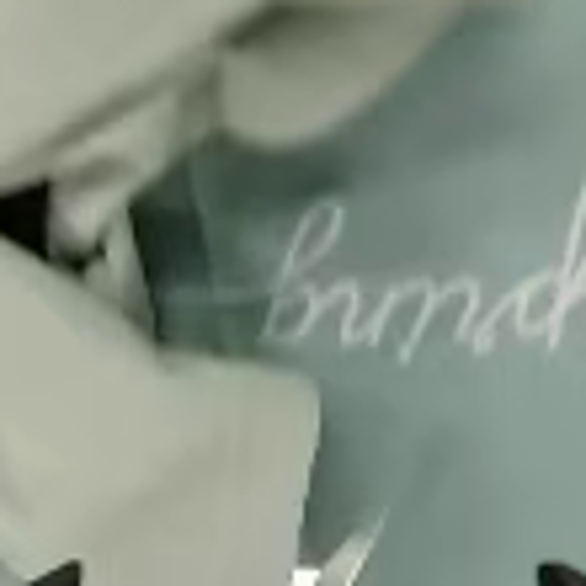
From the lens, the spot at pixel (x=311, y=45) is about 299 millimetres away.
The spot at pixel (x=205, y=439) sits 316 millimetres from the camera.
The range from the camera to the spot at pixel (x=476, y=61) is 288 millimetres.
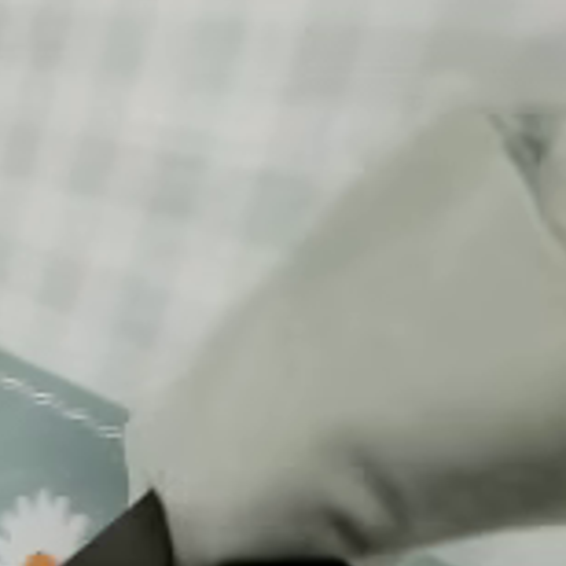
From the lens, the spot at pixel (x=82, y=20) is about 579 millimetres away.
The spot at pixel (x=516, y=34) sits 402 millimetres from the camera.
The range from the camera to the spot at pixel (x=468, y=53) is 414 millimetres.
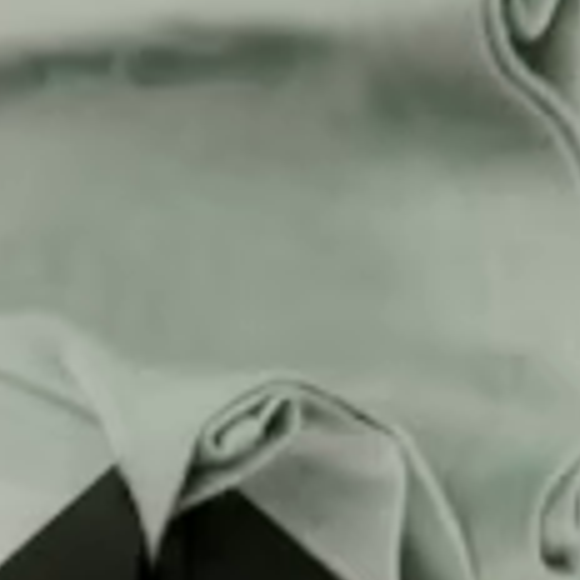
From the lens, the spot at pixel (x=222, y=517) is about 162 millimetres away.
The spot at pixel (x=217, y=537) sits 155 millimetres from the camera.
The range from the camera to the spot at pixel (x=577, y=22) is 200 millimetres.
